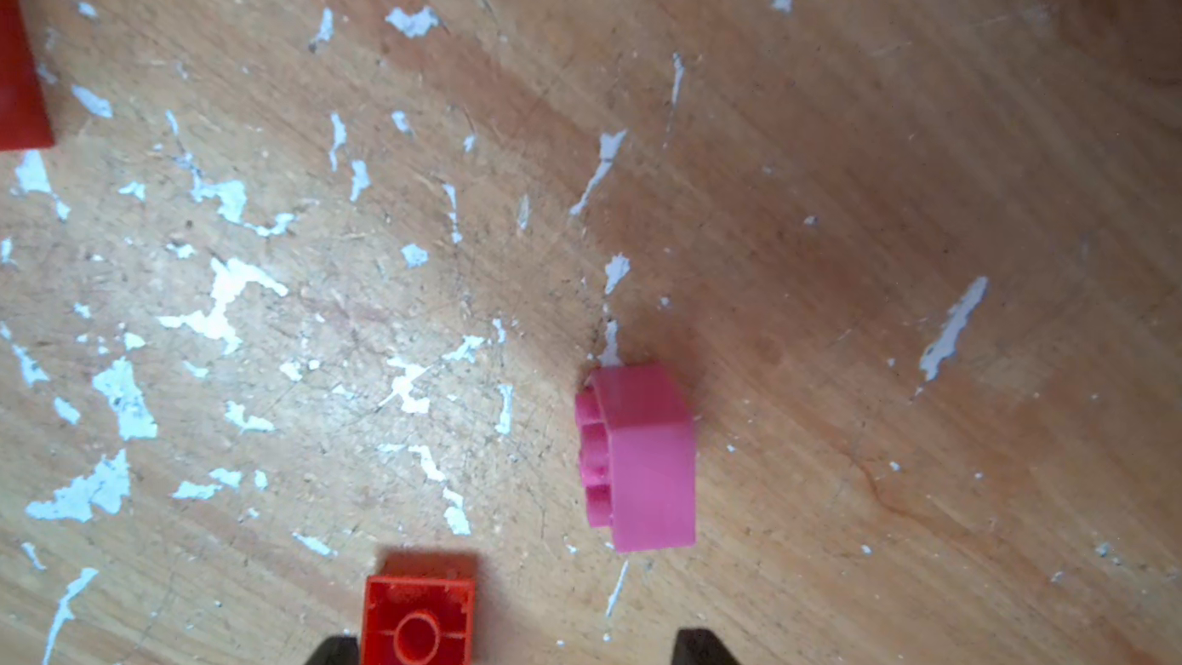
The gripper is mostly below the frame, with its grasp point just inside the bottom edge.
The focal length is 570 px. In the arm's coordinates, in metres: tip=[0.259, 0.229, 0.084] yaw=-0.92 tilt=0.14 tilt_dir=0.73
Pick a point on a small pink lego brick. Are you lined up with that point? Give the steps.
Small pink lego brick: at (633, 416)
Going straight down, the gripper lands at: (524, 439)
Offset right in the image ≈ 0.025 m
Offset up in the image ≈ 0.021 m
Image right, in the arm's axes = (cos(yaw), sin(yaw)) = (cos(-0.92), sin(-0.92)) = (0.606, -0.796)
Image up, in the arm's axes = (-sin(yaw), cos(yaw)) = (0.796, 0.606)
Move = offset right × image right + offset up × image up = 0.025 × (0.606, -0.796) + 0.021 × (0.796, 0.606) = (0.032, -0.007) m
New position = tip + move = (0.259, 0.229) + (0.032, -0.007) = (0.291, 0.222) m
Length of the move = √(0.032² + (-0.007)²) = 0.033 m
Lined up (within 0.02 m)? 0.033 ≥ 0.02, so no
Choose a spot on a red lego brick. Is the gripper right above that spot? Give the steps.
Red lego brick: at (418, 611)
Going straight down, the gripper lands at: (524, 439)
Offset right in the image ≈ -0.033 m
Offset up in the image ≈ -0.052 m
Image right, in the arm's axes = (cos(yaw), sin(yaw)) = (cos(-0.92), sin(-0.92)) = (0.606, -0.796)
Image up, in the arm's axes = (-sin(yaw), cos(yaw)) = (0.796, 0.606)
Move = offset right × image right + offset up × image up = -0.033 × (0.606, -0.796) + (-0.052) × (0.796, 0.606) = (-0.061, -0.005) m
New position = tip + move = (0.259, 0.229) + (-0.061, -0.005) = (0.198, 0.224) m
Length of the move = √((-0.061)² + (-0.005)²) = 0.061 m
Lined up (within 0.02 m)? 0.061 ≥ 0.02, so no
